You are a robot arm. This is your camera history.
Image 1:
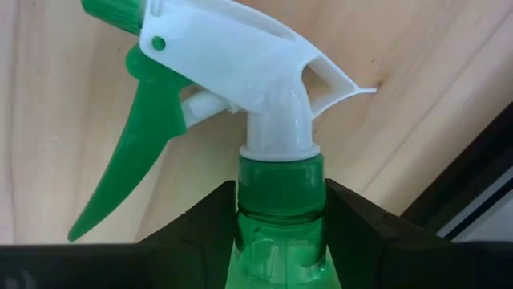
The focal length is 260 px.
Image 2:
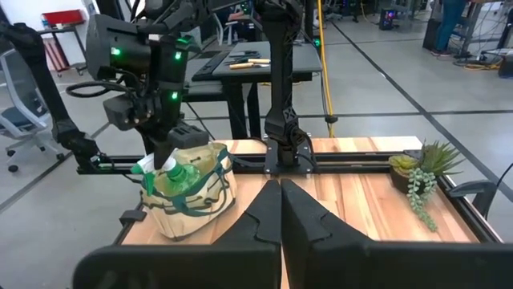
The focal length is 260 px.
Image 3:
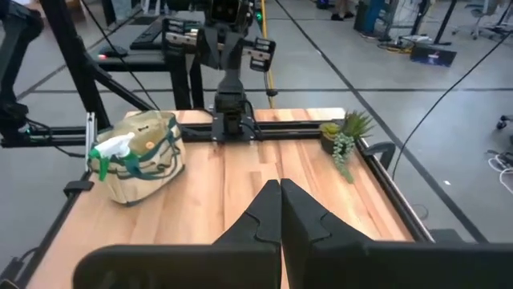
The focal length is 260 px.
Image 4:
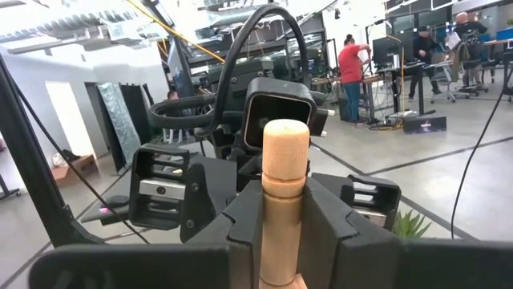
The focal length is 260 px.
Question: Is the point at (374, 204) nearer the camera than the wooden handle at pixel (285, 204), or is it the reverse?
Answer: wooden handle at pixel (285, 204)

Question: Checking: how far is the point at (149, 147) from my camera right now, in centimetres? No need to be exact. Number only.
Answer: 18

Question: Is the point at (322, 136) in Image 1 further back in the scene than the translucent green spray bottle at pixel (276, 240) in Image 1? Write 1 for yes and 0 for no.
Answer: 1

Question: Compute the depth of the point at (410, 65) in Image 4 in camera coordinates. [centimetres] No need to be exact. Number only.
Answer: 418

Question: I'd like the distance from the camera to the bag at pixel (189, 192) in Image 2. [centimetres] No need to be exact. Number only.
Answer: 48

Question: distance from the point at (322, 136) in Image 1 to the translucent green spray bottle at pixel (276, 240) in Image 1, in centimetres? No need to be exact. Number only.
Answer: 5

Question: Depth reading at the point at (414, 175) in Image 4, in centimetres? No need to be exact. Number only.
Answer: 270

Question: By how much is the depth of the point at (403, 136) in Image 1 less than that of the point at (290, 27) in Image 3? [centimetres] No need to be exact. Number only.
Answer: 517

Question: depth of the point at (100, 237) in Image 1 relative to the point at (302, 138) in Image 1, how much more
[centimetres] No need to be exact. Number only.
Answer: 5

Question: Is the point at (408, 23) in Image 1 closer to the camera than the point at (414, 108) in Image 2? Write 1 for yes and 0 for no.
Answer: 1

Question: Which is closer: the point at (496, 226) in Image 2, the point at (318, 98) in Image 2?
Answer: point at (496, 226) in Image 2

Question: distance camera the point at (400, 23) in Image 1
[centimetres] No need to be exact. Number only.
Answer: 9

